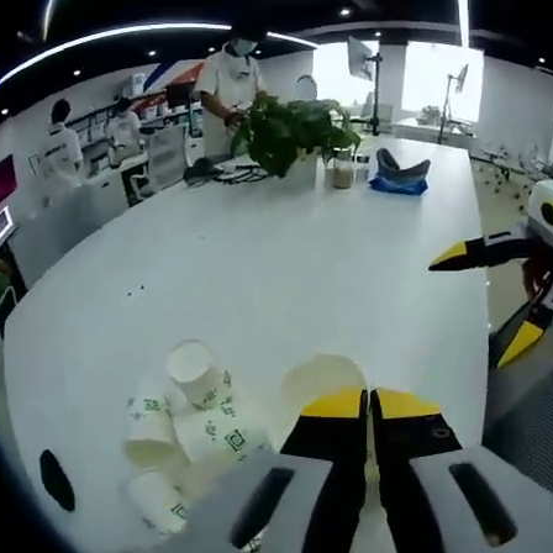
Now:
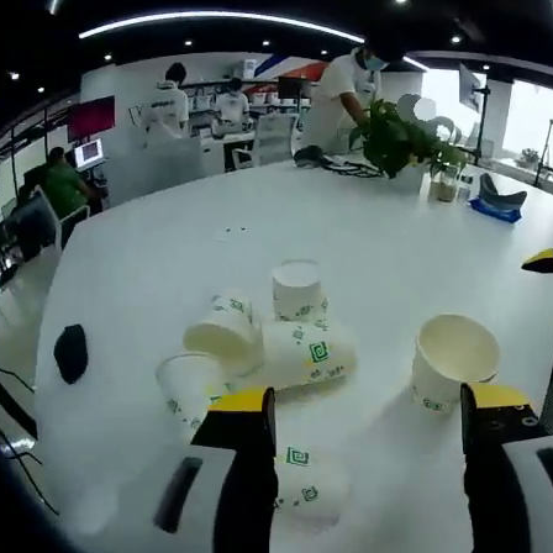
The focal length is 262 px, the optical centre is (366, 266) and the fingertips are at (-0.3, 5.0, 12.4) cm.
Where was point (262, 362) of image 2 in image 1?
[188, 461]
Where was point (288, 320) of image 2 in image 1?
[200, 408]
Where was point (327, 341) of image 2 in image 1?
[239, 427]
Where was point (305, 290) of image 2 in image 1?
[201, 380]
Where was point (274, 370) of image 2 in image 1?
[203, 467]
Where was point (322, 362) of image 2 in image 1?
[243, 448]
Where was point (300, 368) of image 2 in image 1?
[225, 458]
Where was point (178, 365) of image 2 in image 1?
[133, 488]
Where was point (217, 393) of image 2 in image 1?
[173, 503]
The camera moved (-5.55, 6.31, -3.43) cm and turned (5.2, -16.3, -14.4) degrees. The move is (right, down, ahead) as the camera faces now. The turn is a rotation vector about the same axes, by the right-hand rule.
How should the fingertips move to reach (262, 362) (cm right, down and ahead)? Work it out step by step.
In image 1: (188, 461)
Lens distortion: too large to triangulate
Depth ≈ 19.4 cm
Right of the camera ≈ -8.6 cm
Down from the camera ≈ 7.9 cm
From the fingertips = (right, down, depth) - fingertips = (-8.6, 7.9, 19.4) - (-0.3, 5.0, 12.4) = (-8.3, 2.9, 7.0) cm
Would the fingertips close on that exact spot? no
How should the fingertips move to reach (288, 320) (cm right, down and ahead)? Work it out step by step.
In image 1: (200, 408)
Lens distortion: too large to triangulate
Depth ≈ 25.7 cm
Right of the camera ≈ -8.0 cm
Down from the camera ≈ 5.5 cm
From the fingertips = (right, down, depth) - fingertips = (-8.0, 5.5, 25.7) - (-0.3, 5.0, 12.4) = (-7.7, 0.5, 13.3) cm
Would the fingertips close on that exact spot? no
